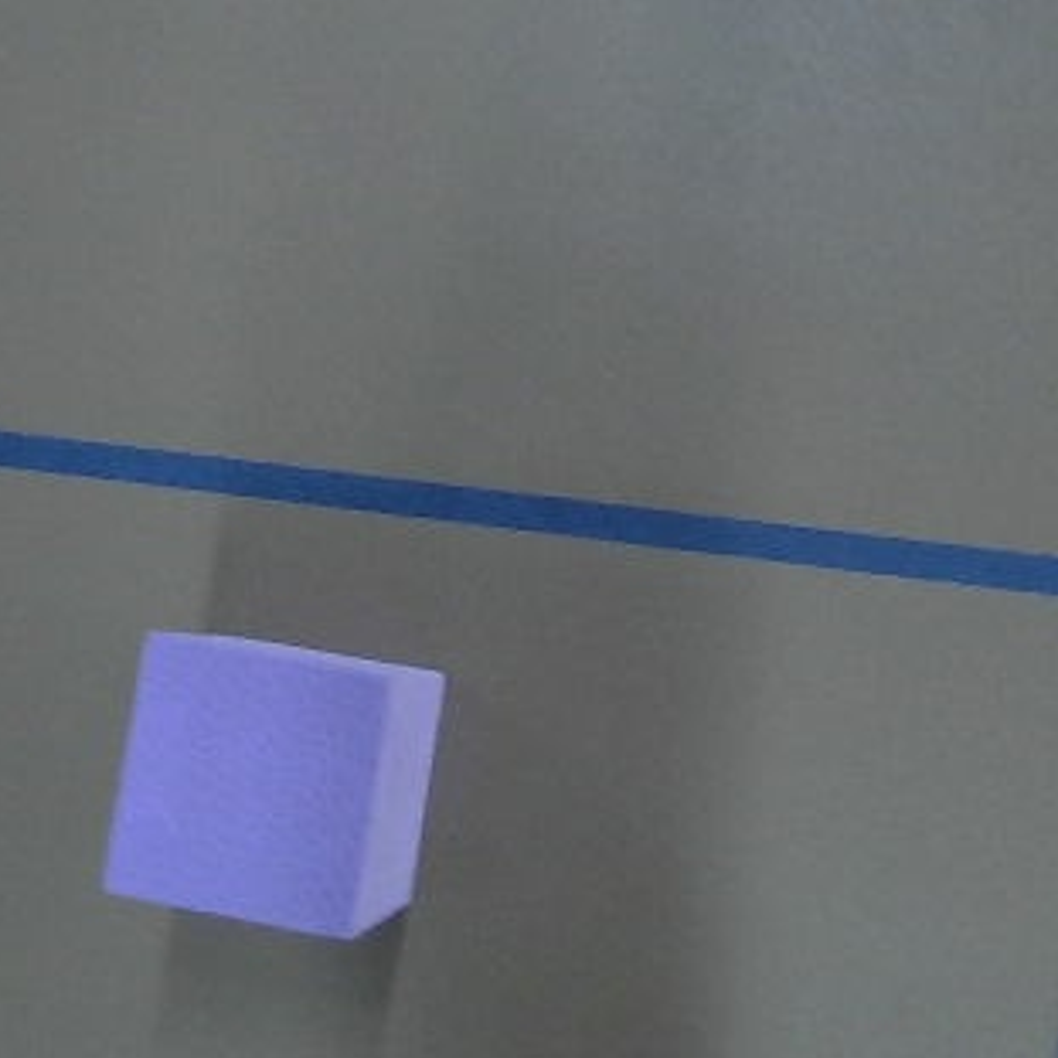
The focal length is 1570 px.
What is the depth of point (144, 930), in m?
0.42
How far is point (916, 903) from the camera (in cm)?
40.3
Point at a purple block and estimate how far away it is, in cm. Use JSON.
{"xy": [273, 794], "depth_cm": 36.2}
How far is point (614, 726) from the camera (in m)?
0.41
